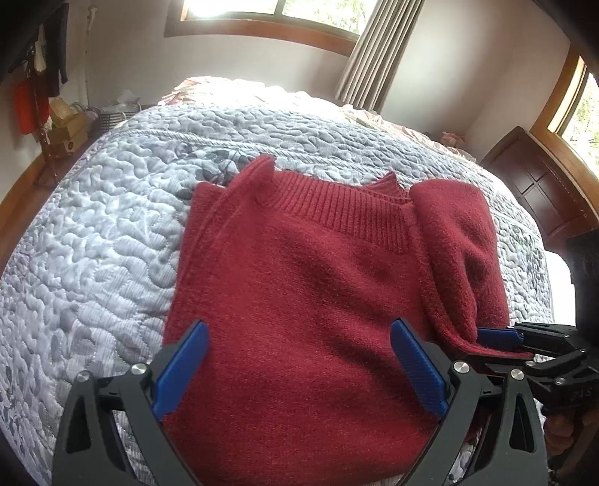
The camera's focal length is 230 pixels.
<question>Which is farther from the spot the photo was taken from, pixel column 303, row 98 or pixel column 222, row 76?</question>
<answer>Pixel column 222, row 76</answer>
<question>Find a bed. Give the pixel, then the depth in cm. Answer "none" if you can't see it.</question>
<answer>column 337, row 123, 34 cm</answer>
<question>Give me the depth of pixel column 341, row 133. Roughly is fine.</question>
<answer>32 cm</answer>
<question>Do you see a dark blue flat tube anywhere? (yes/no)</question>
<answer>No</answer>
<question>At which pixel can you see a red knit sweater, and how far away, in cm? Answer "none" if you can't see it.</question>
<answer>column 300, row 284, 18 cm</answer>
